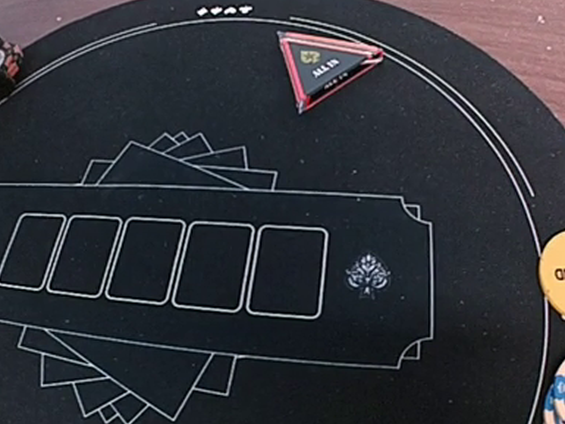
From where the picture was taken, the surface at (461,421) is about 18.2 cm away.
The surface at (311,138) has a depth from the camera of 26.9 cm.
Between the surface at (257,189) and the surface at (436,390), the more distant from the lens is the surface at (257,189).
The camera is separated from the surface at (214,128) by 28.1 cm.
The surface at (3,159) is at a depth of 28.9 cm.
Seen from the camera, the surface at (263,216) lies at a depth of 24.6 cm.
